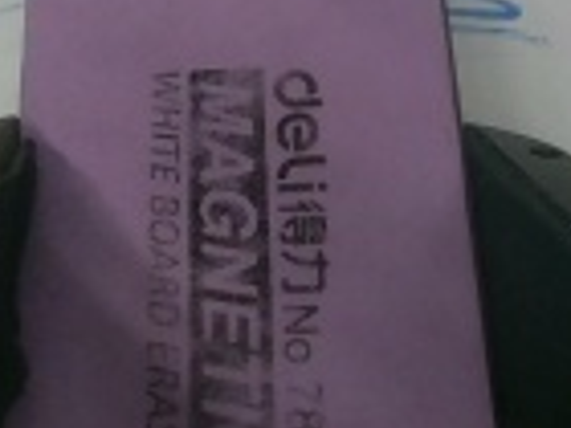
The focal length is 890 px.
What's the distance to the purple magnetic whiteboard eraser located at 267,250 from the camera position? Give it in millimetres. 87
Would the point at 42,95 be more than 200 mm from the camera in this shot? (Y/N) N
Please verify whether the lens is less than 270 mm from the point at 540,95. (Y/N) Y
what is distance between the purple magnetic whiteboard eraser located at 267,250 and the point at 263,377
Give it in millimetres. 12
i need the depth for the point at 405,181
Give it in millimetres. 89
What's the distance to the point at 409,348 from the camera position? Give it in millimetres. 85
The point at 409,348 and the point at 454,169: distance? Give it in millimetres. 18
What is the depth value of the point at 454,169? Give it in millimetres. 90
